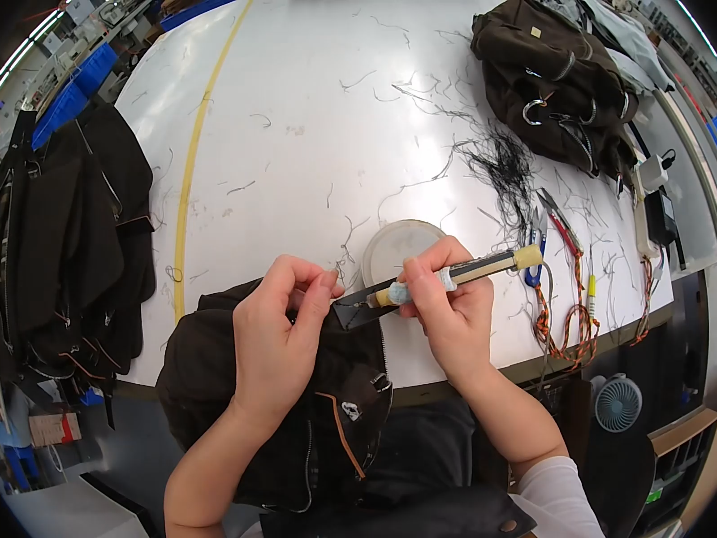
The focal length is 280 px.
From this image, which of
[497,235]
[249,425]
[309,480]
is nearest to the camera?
[249,425]

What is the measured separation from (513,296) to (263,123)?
1.287 feet

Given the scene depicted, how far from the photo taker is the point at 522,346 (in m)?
0.259

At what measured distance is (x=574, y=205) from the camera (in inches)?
11.16

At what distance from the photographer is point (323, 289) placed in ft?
0.627

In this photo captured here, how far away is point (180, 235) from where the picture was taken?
1.042 feet

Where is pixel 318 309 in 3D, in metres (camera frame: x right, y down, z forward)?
(-0.027, 0.028, 0.186)

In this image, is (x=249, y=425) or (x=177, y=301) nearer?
(x=249, y=425)

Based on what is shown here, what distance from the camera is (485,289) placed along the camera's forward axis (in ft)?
0.579

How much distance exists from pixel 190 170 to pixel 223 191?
8.5cm

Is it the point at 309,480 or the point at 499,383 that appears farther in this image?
the point at 309,480

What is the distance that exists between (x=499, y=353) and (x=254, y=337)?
0.243m

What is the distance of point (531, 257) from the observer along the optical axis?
0.154 metres

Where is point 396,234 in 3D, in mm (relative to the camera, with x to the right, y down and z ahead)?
(35, -32, 256)

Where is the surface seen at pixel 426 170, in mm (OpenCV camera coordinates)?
(81, -117, 307)

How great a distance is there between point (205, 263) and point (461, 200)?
0.318m

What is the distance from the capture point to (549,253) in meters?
0.275

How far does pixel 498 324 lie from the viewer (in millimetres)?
266

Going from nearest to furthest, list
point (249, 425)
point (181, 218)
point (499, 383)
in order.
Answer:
point (249, 425) → point (499, 383) → point (181, 218)

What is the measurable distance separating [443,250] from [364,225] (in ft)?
0.439

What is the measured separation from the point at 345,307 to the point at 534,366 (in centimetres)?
23.1

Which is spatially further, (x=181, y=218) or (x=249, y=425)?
(x=181, y=218)

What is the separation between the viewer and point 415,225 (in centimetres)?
25.7
